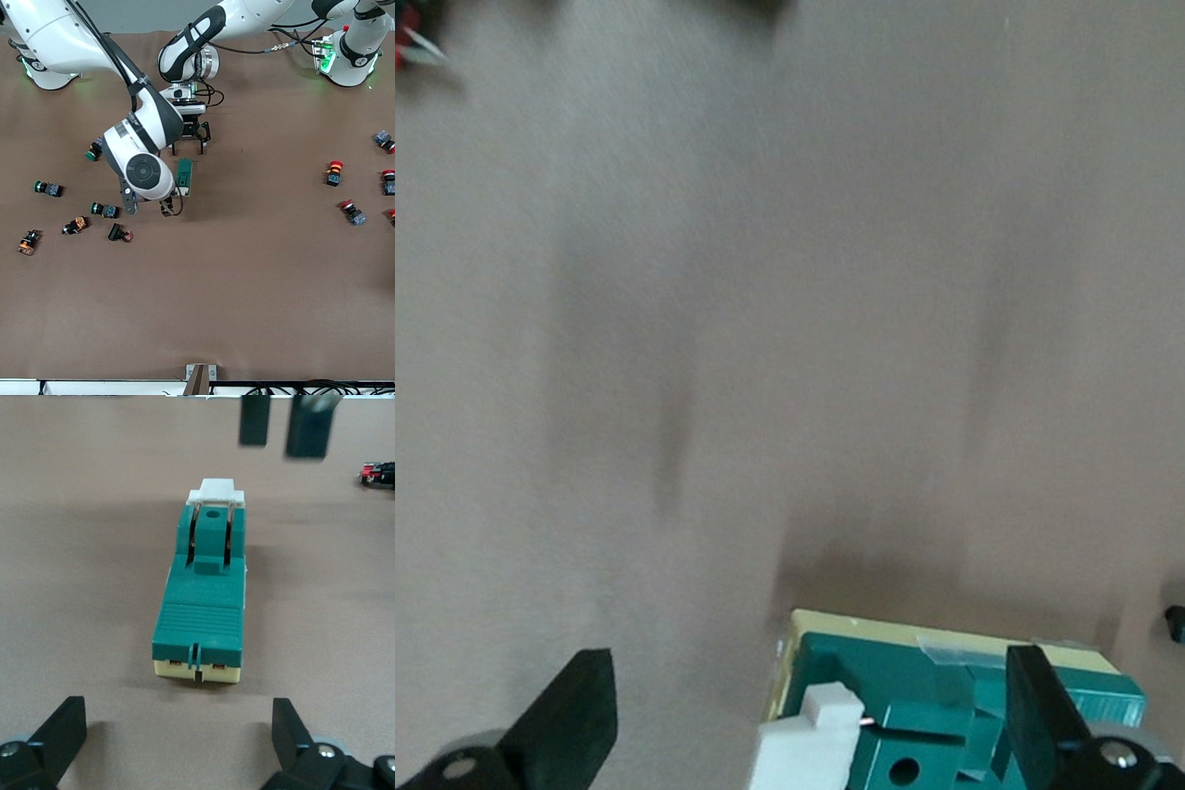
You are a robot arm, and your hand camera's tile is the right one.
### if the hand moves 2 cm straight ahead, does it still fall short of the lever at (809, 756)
No

